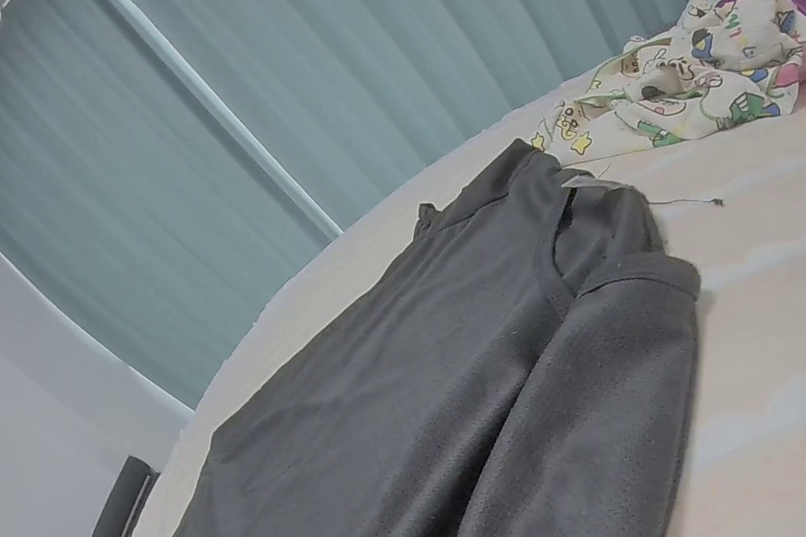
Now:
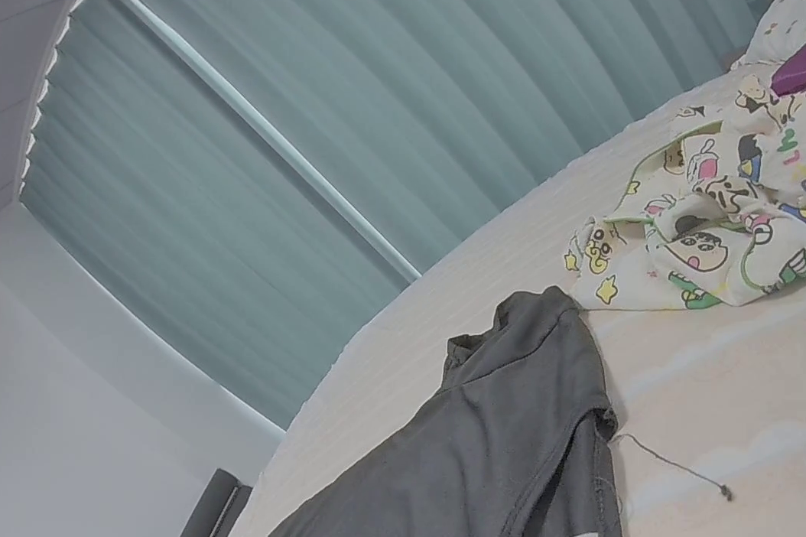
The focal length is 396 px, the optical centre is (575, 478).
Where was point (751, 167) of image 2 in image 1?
[704, 44]
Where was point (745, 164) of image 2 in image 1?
[698, 45]
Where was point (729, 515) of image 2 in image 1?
[723, 213]
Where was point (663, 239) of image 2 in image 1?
[631, 100]
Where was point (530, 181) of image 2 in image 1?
[459, 134]
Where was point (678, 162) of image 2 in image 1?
[633, 69]
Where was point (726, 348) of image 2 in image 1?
[693, 154]
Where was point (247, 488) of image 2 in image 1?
[156, 473]
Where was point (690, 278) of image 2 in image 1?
[656, 123]
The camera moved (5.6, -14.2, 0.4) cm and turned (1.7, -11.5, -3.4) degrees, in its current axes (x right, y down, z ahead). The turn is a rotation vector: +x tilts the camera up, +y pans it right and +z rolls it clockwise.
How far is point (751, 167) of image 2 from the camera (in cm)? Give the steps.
Match in image 1: (704, 44)
Lens distortion: too large to triangulate
Depth by eye ≈ 17.4 cm
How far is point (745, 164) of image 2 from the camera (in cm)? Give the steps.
Match in image 1: (698, 45)
Lens distortion: too large to triangulate
Depth by eye ≈ 17.9 cm
